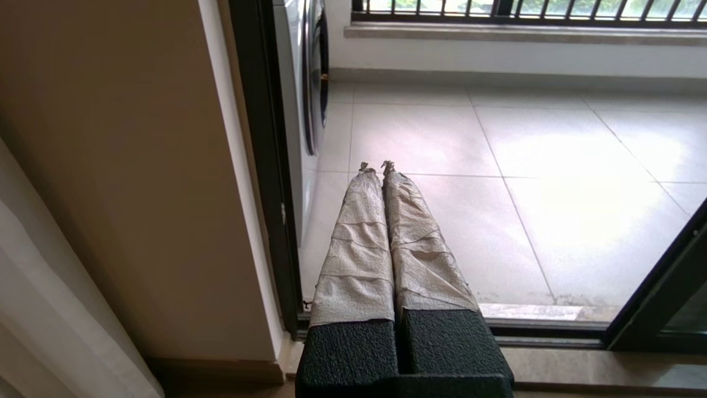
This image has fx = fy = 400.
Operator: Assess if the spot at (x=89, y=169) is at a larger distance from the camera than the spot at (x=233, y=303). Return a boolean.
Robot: False
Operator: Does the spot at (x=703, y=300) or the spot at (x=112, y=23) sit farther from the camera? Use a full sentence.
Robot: Of the two, the spot at (x=703, y=300) and the spot at (x=112, y=23), the farther is the spot at (x=703, y=300).
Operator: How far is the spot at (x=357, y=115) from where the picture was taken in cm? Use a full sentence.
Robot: The spot at (x=357, y=115) is at a depth of 183.6 cm.
